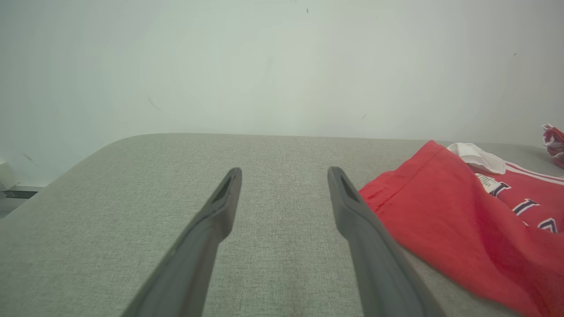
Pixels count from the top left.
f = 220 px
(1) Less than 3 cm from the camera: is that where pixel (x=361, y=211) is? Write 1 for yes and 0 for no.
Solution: 0
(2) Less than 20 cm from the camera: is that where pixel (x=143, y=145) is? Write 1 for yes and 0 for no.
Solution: 0
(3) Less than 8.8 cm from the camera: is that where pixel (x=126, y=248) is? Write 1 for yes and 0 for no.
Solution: 0
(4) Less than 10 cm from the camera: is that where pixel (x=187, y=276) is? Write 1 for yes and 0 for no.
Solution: 1
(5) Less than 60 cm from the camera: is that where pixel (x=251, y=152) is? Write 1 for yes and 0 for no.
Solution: 1
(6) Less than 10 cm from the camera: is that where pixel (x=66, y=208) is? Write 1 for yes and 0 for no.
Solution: 0
